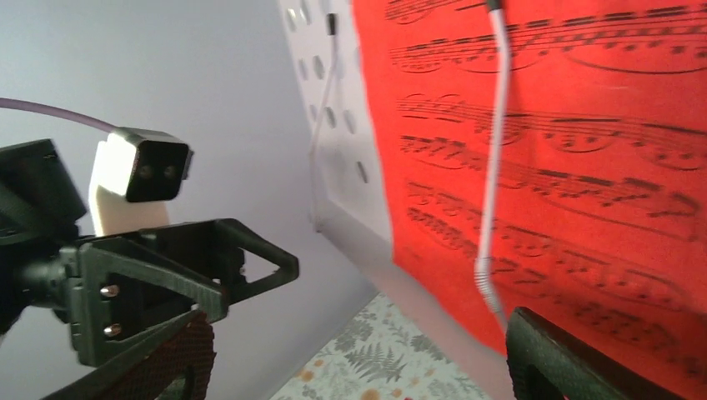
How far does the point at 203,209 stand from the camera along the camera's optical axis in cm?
72.8

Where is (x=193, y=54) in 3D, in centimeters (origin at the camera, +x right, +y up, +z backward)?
(-30.8, 28.4, -67.9)

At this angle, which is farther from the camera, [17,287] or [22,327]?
[22,327]

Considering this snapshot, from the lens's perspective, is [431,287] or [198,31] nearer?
[431,287]

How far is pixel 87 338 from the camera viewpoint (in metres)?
0.188

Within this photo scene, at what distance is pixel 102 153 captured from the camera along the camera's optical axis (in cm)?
21.2

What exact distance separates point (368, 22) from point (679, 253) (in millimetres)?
171

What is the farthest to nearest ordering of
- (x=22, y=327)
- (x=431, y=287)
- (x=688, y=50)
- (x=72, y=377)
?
(x=72, y=377) → (x=22, y=327) → (x=431, y=287) → (x=688, y=50)

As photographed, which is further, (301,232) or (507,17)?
(301,232)

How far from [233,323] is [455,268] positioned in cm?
72.0

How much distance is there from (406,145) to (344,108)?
97 millimetres

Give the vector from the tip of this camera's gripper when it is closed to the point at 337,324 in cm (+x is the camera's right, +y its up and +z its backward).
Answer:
(-4.9, -28.7, -84.9)

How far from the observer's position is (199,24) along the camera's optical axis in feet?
2.229

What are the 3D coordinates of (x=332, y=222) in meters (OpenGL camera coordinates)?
(-0.023, -0.020, -0.367)

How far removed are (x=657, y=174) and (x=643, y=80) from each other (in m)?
0.023

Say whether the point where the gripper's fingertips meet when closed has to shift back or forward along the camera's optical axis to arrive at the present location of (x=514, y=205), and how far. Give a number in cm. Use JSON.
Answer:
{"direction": "forward", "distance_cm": 4.3}

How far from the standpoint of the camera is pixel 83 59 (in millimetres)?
579

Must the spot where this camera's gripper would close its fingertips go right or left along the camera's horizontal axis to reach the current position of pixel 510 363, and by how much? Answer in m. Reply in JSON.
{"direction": "right", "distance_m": 0.038}

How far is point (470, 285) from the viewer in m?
0.185

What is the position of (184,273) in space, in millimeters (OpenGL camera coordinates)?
(-88, -37, -184)

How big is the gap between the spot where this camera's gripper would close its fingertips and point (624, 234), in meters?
0.079

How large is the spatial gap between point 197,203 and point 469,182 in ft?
2.193

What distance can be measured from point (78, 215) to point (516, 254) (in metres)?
0.289

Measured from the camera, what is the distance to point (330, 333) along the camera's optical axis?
3.036 ft

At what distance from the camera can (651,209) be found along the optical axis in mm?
92

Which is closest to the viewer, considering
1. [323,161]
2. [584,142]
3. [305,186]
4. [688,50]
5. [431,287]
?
[688,50]

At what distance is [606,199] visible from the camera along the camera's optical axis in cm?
10.3
